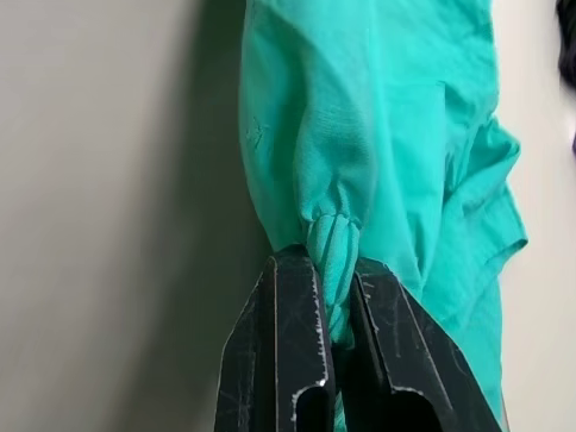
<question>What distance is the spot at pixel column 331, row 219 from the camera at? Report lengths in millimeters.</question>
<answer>85 mm</answer>
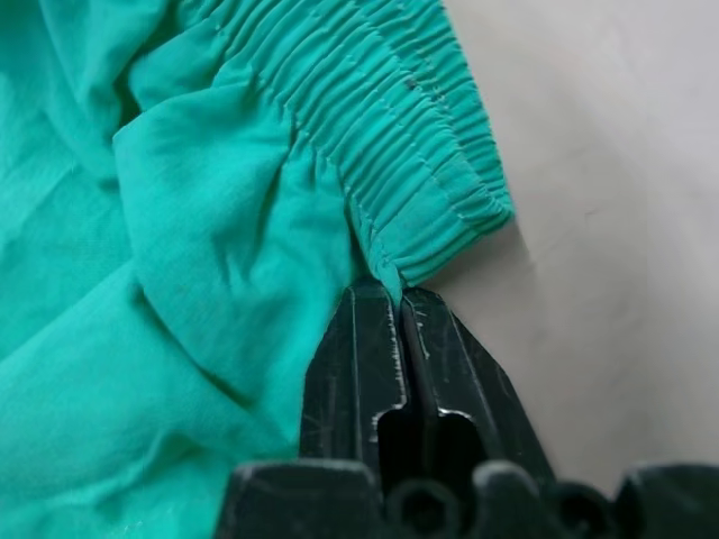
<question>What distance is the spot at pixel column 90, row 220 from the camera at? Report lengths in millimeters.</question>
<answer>110 mm</answer>
